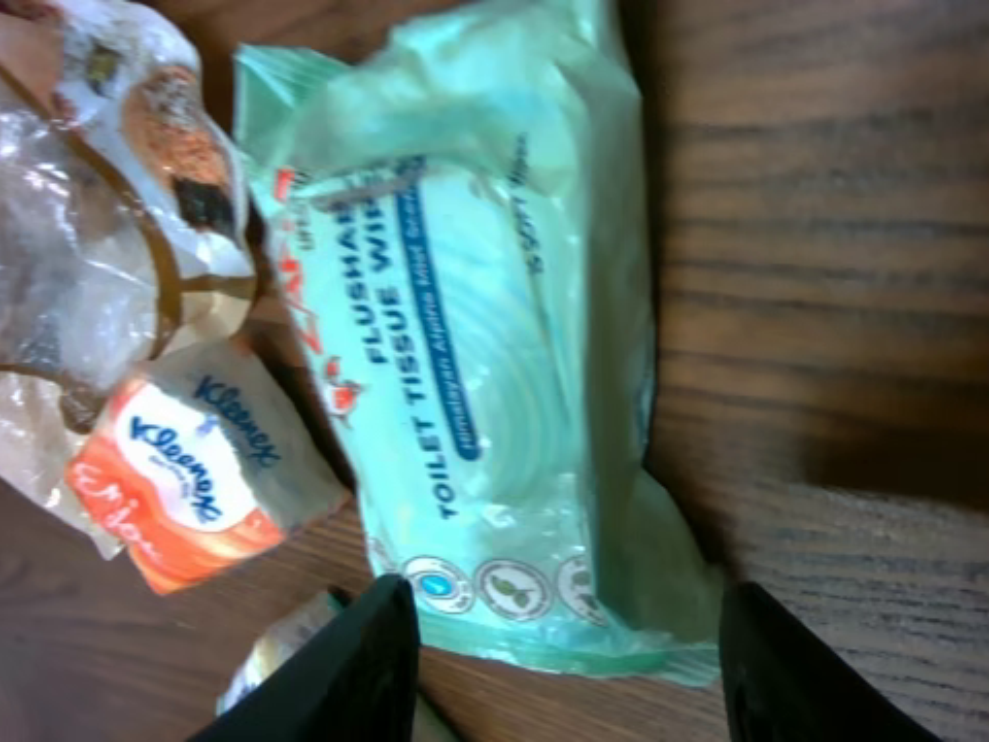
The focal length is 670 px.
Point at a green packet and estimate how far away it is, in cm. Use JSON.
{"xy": [441, 157], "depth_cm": 9.4}
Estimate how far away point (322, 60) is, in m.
0.12
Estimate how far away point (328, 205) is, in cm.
10.2
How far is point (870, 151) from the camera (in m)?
0.09
